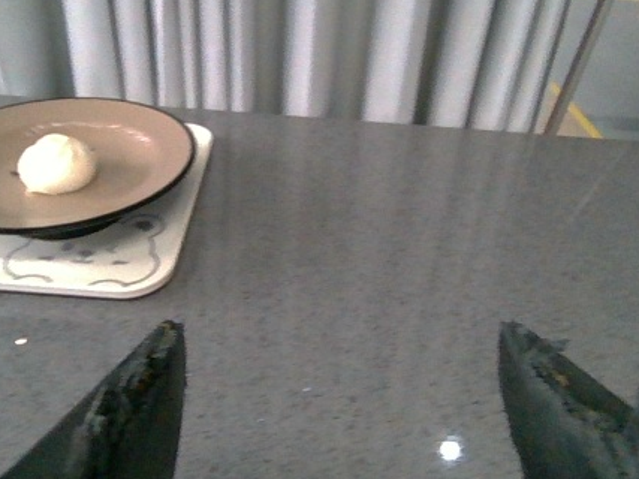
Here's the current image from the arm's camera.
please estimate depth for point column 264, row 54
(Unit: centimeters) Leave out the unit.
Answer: 65.7
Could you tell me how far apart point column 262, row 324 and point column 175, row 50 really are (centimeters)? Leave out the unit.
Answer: 37.0
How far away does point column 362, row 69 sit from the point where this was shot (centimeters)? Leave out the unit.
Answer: 68.5
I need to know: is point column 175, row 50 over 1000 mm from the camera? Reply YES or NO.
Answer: NO
